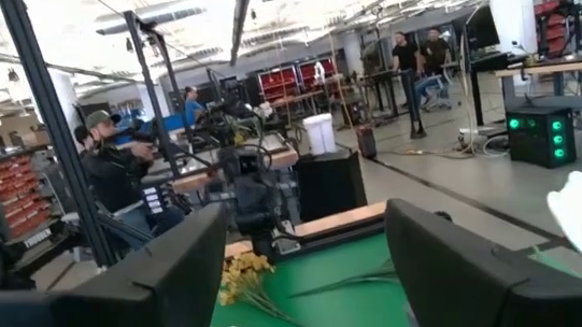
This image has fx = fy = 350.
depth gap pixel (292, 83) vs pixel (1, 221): 1.44 m
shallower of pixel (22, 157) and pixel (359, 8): pixel (22, 157)
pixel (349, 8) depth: 5.12 m
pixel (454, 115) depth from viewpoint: 5.37 m
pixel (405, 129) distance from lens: 5.49 m
